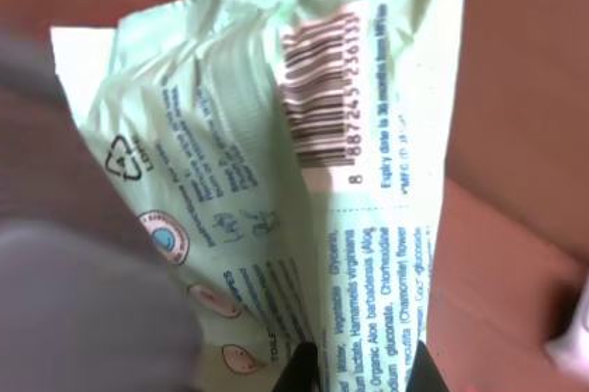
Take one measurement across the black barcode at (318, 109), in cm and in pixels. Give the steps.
Physical size ≈ 2.3 cm
Edge pixels: (317, 22), (320, 166)
Size in pixels = √((320 - 317)² + (166 - 22)²) = 144 px
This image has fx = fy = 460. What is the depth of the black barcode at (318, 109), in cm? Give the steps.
Distance from the camera = focal length × physical size / size in pixels = 460 × 2.3 / 144 = 7.3 cm
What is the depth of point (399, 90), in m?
0.068
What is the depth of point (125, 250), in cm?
45.1
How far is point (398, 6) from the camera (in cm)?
6.8
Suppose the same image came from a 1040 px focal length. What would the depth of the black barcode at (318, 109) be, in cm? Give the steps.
Distance from the camera = focal length × physical size / size in pixels = 1040 × 2.3 / 144 = 16.6 cm
